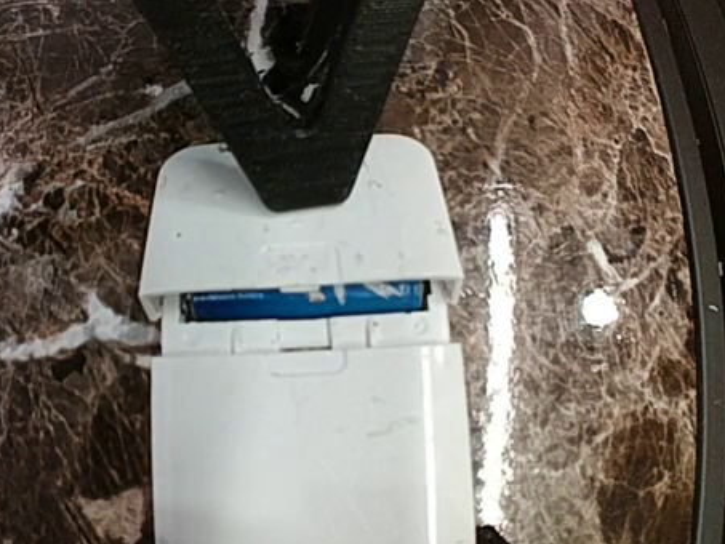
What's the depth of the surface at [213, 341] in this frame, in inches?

Maybe 3.6 in.

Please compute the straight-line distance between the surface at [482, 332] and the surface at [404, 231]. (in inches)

It comes to 1.2 in.

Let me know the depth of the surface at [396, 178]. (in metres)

Its depth is about 0.102 m.

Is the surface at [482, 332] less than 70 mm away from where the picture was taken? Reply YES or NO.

NO

